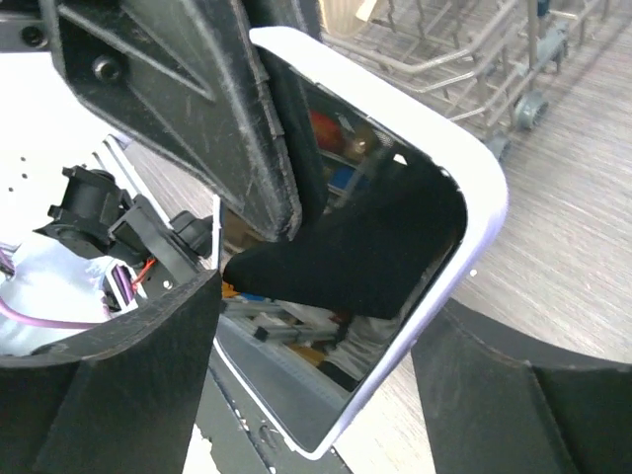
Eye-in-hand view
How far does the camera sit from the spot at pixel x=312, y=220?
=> It's about 0.096 m away.
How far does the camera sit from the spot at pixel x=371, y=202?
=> It's about 0.080 m away.
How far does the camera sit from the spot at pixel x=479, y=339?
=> It's about 0.082 m away.
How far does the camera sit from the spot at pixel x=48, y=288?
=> It's about 0.613 m away.
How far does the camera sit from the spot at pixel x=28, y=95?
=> It's about 0.593 m away.
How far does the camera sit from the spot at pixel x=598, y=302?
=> It's about 0.280 m away.
